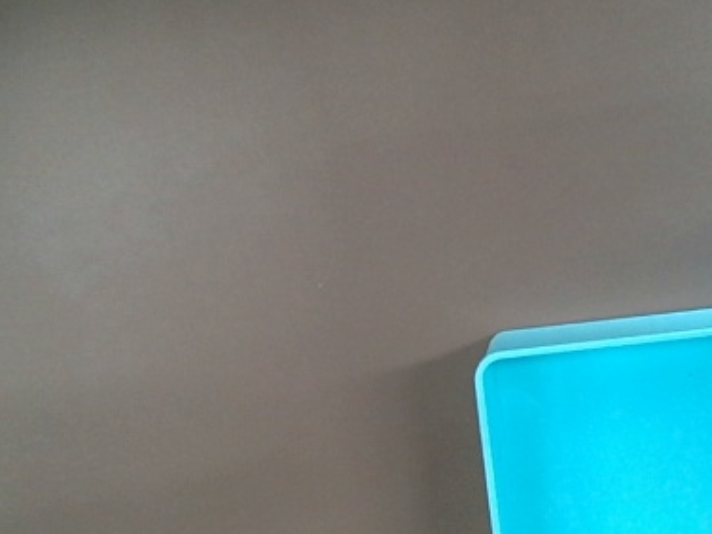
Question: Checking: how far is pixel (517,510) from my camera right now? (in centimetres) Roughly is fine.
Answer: 47 centimetres

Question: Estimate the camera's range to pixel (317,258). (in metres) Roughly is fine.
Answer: 0.48 metres

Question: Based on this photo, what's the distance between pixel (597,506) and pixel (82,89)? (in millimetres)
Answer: 435 millimetres

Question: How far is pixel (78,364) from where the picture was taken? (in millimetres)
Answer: 519 millimetres

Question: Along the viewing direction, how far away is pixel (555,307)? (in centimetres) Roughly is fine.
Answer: 46 centimetres

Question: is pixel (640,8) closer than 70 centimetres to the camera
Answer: Yes

